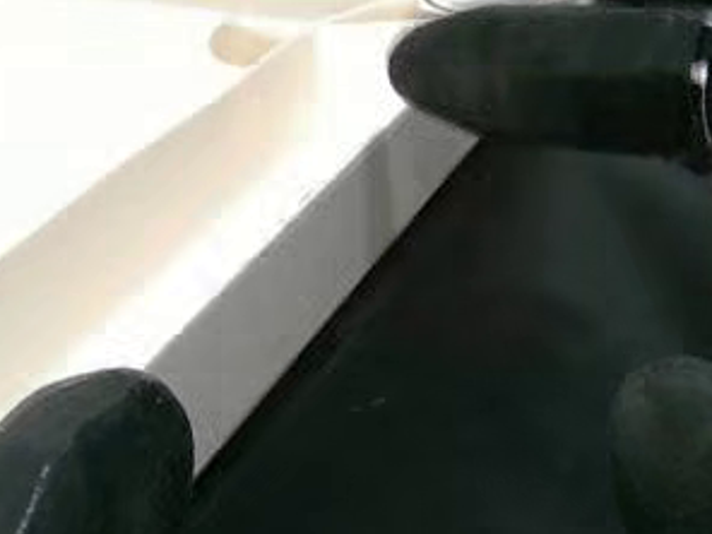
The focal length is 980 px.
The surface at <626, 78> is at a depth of 0.16 meters.
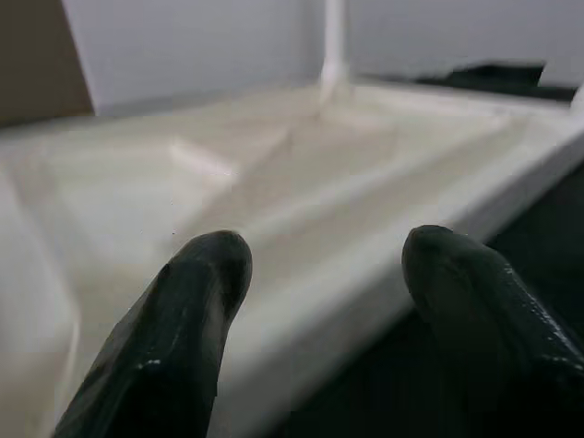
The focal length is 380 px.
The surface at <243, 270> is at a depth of 0.09 meters.
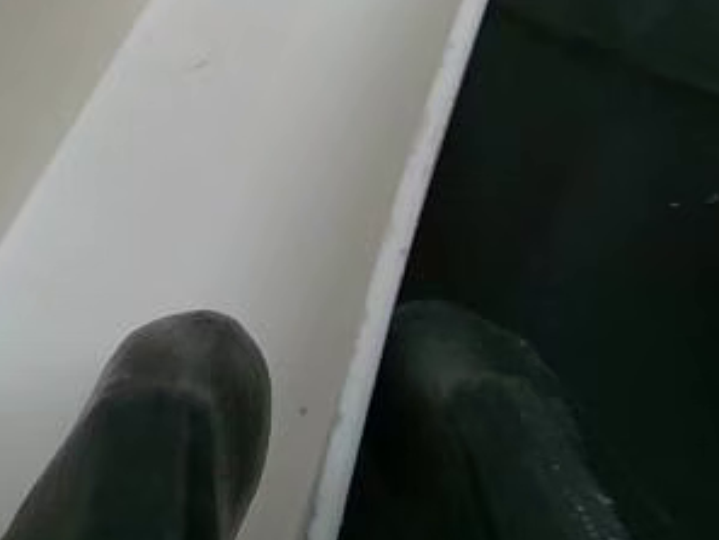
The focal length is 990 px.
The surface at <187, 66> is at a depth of 0.19 meters.
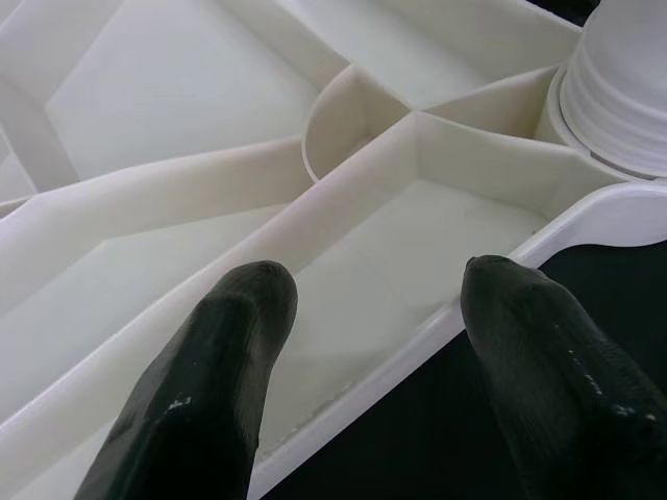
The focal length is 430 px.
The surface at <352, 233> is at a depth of 0.15 meters.
